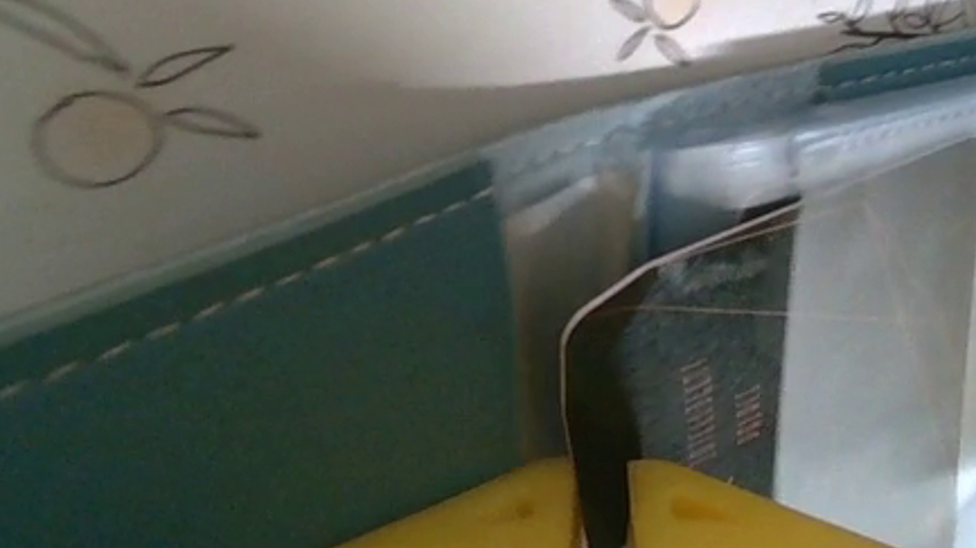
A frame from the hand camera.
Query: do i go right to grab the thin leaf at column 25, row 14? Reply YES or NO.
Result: NO
